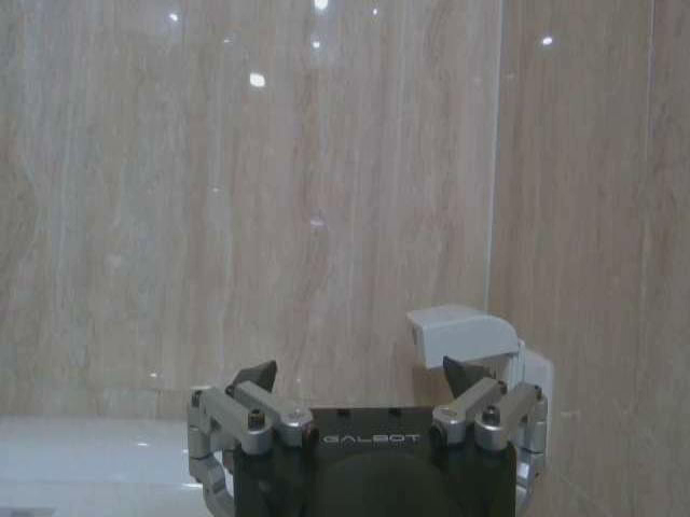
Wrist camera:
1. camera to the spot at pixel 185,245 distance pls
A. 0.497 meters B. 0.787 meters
A. 0.497 meters
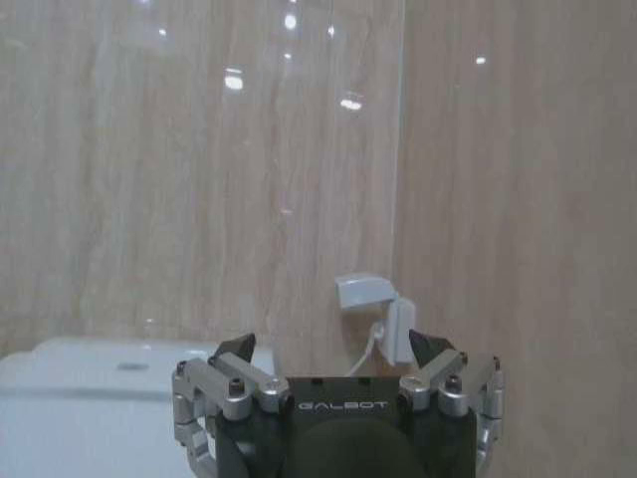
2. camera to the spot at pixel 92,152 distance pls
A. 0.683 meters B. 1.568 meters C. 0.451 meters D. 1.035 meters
A. 0.683 meters
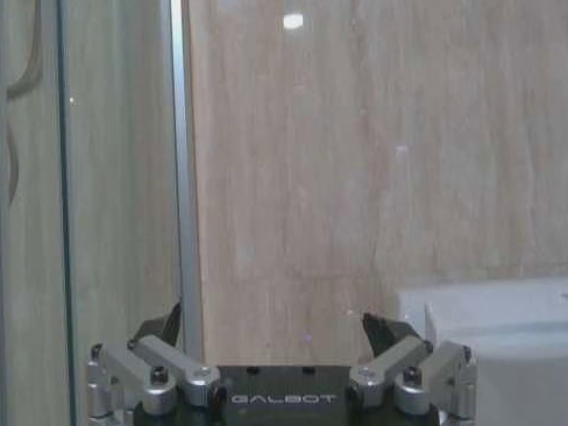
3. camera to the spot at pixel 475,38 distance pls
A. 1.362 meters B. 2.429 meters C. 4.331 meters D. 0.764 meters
D. 0.764 meters
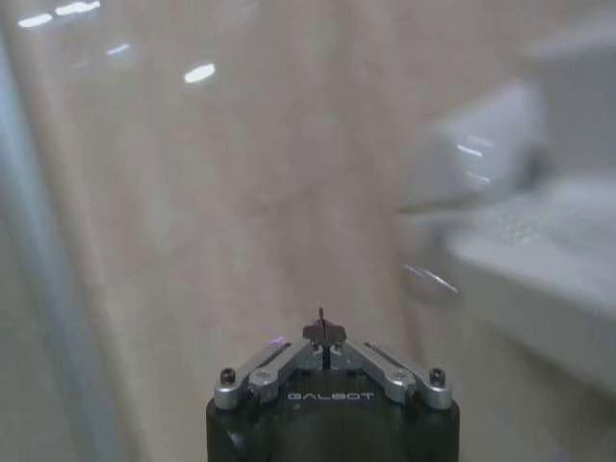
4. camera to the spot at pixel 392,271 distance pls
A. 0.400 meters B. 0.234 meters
A. 0.400 meters
